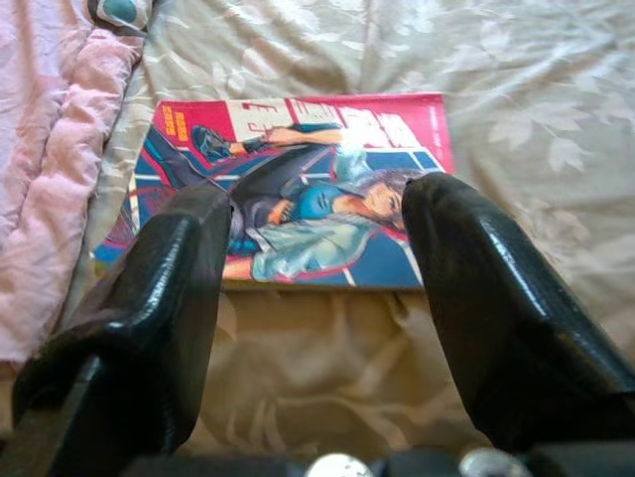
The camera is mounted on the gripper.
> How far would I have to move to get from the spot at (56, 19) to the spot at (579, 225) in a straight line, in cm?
42.5 centimeters
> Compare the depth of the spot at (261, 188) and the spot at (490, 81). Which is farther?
the spot at (490, 81)
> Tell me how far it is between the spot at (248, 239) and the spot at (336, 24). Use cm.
23.8 centimeters
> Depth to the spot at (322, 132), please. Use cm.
27.2 centimeters
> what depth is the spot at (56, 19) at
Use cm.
32.7 centimeters
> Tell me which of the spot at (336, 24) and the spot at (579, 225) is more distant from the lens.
the spot at (336, 24)
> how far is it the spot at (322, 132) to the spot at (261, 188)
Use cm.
6.1 centimeters
